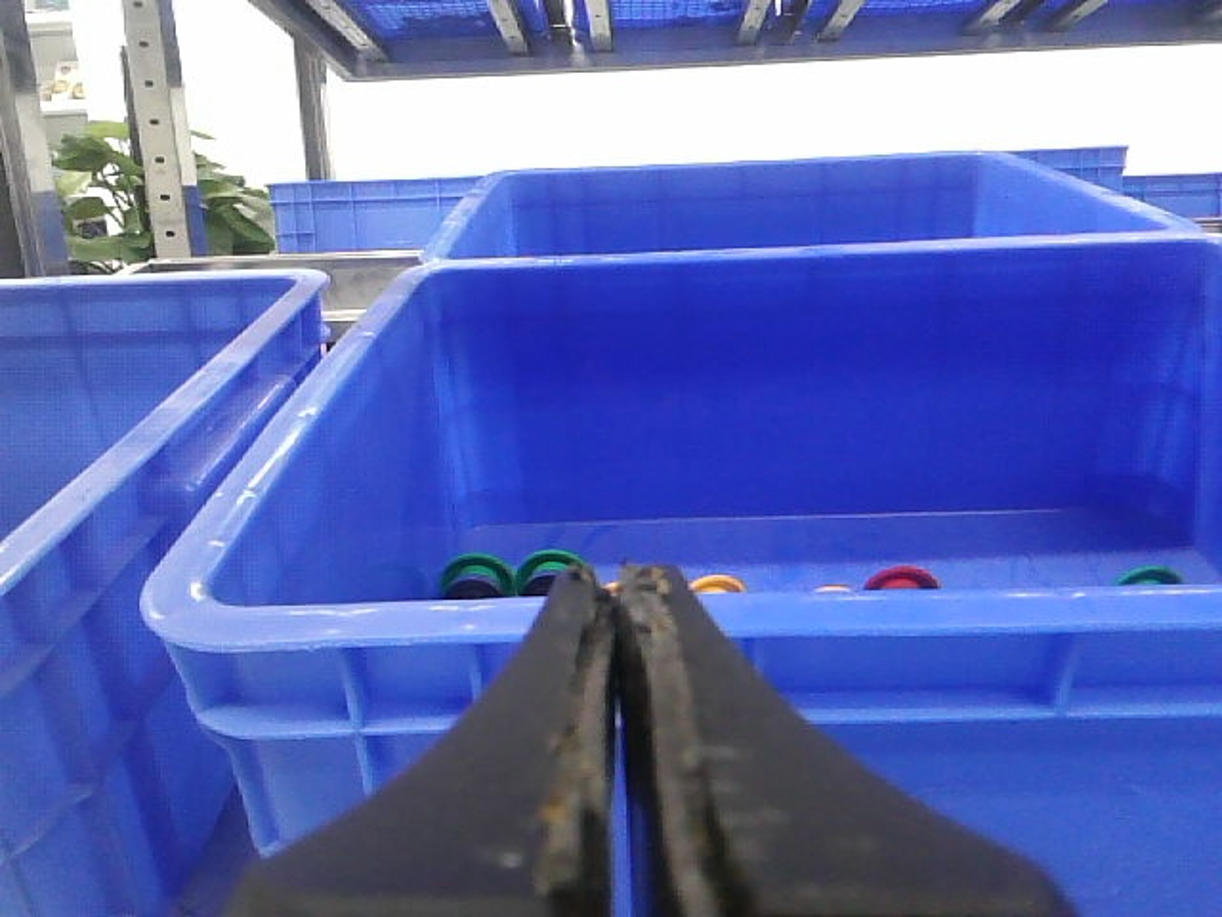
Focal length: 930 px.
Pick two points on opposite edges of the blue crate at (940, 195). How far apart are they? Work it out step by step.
Physical span ≈ 42.6 cm
Edges: (449, 217), (1100, 190)
Span in pixels = √((1100 − 449)² + (217 − 190)²) = 652 px
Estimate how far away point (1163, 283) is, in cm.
48.8
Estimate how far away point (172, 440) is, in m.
0.317
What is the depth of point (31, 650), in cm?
25.3
